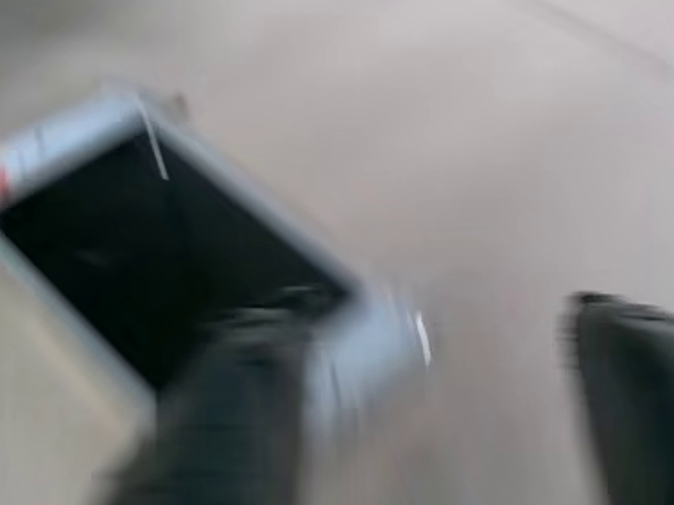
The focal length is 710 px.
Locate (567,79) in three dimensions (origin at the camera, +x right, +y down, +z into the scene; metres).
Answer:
(0.067, -0.050, 0.204)

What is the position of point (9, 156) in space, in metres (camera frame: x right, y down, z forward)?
(-0.086, -0.025, 0.190)

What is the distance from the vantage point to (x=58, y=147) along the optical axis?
7.49 inches

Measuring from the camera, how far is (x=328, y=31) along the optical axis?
0.226 meters

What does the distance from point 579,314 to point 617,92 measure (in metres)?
0.128

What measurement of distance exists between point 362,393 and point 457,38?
0.132m

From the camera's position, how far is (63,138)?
0.193 m

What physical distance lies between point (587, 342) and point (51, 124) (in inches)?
6.45

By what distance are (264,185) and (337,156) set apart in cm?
2.1

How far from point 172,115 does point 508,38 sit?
0.104m

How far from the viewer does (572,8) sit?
8.91 inches

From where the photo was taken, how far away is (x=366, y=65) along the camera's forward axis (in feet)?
0.700

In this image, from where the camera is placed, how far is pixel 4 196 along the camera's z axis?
0.595 ft

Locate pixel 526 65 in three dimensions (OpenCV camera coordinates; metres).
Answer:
(0.056, -0.056, 0.209)

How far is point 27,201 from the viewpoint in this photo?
0.180m

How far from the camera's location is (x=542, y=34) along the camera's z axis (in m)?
0.218

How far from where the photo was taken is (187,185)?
17.9 centimetres

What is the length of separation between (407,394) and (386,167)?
71 millimetres
